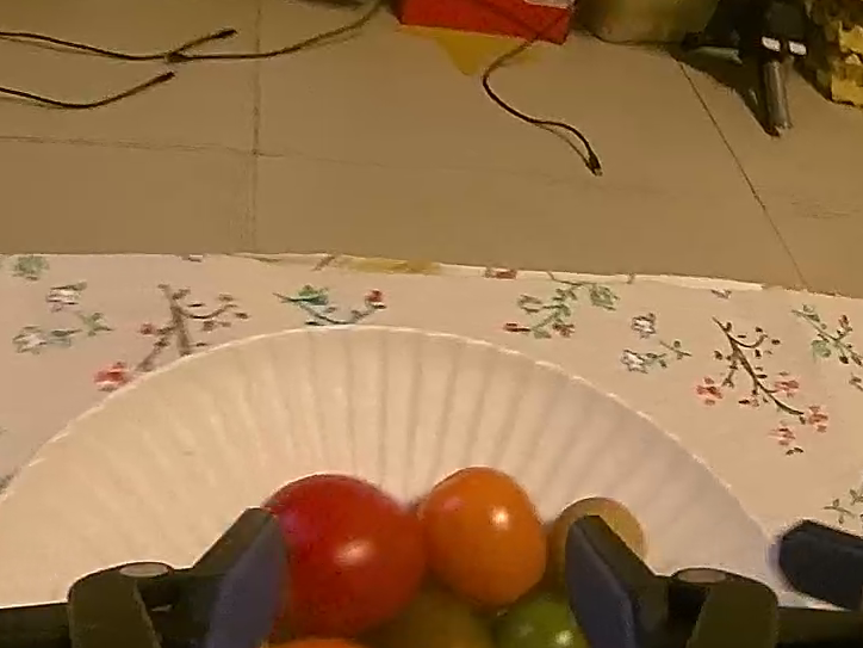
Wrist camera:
1. Jaw opening for the orange tomato at 486,549? A rough figure will do. Tell me briefly.
3 cm
2. Work out how far the white ribbed plate at 209,437 is from the green tomato at 540,641. A rough figure will do. Tell me briefly.
Best guess: 9 cm.
3. How far is the orange tomato at 486,549 from me, looking through this camera? A rough figure will do. Tell me briefly.
I'd say 20 cm.
